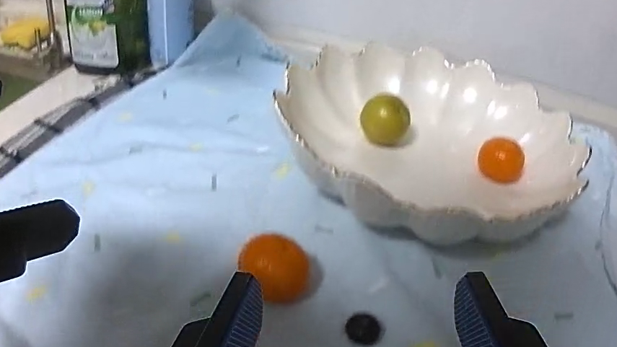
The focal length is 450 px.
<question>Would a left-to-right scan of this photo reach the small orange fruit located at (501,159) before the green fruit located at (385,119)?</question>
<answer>no</answer>
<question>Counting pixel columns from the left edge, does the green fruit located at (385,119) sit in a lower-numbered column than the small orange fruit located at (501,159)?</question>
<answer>yes</answer>
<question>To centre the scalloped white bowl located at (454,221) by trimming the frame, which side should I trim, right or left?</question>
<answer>left</answer>
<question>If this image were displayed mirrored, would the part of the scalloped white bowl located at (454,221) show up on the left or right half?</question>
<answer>left</answer>
